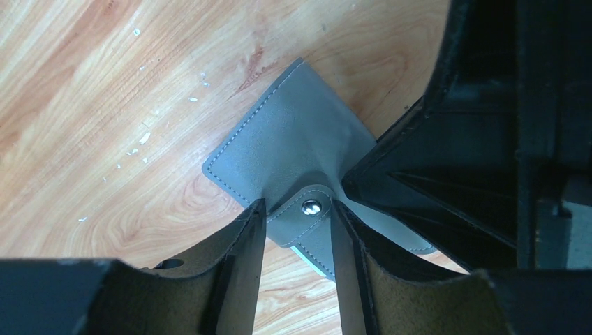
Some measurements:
**Is the point at (91, 273) farther from the camera than the point at (149, 101)?**
No.

**what is distance of the point at (40, 65) to the camera
(Unit: mm) Digits only.**
157

**What's the distance to the point at (84, 92) from the camera position in mm? Digits only.**
160

**Find which of the point at (379, 207) and the point at (410, 149) lies farther from the camera.**
point at (379, 207)

**Between the point at (40, 65) and the point at (91, 273), what's the distance in mm? Digits only.**
181

**How far does the camera sit from the point at (147, 163) in mm? Digits only.**
172

**How much is the distance from the point at (410, 149) to the point at (149, 101) in mm? Digits only.**
133

